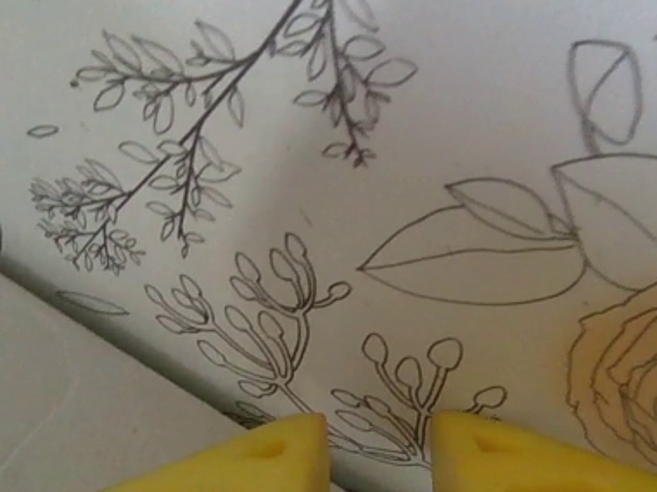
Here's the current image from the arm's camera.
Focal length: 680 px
Seen from the camera, the spot at pixel (540, 361) lies at a depth of 7.8 centimetres.
The distance between the lens and the spot at pixel (146, 182) is 8.7 centimetres.
Comparing the spot at pixel (566, 287) with the spot at pixel (362, 394), the object at greater depth is the spot at pixel (362, 394).
The spot at pixel (497, 235) appears at a camera distance of 6.9 centimetres.
The z-distance from the camera to the spot at pixel (559, 373) is 7.8 centimetres.
Between the spot at pixel (497, 235) and the spot at pixel (196, 435), the distance is 6.0 centimetres.
The distance from the camera to the spot at pixel (196, 435) is 10.6 centimetres.
